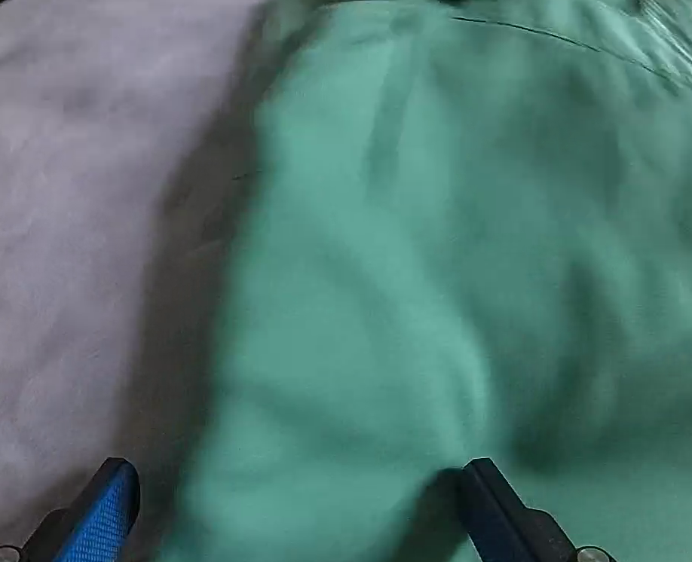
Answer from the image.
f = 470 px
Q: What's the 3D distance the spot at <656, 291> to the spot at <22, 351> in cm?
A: 20.3 cm
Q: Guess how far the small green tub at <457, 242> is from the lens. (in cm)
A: This photo doesn't show any small green tub.
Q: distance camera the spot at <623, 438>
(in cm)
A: 11.1 cm
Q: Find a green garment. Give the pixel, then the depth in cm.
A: <519, 275>, 12.8 cm
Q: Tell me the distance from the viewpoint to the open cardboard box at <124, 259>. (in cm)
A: I can't answer that: there isn't an open cardboard box in the photo.
